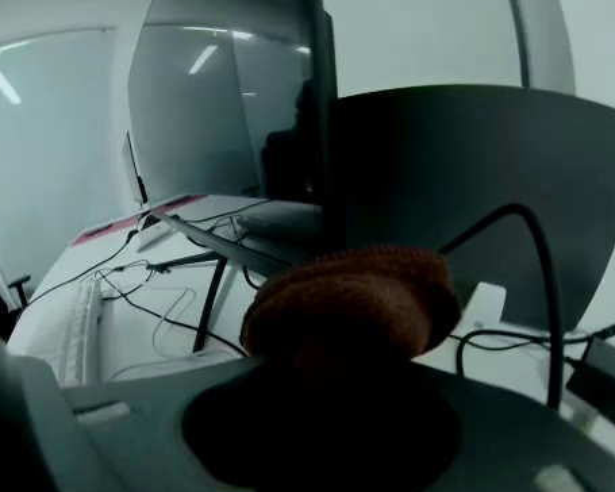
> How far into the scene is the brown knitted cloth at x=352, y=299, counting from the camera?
7.8 centimetres.
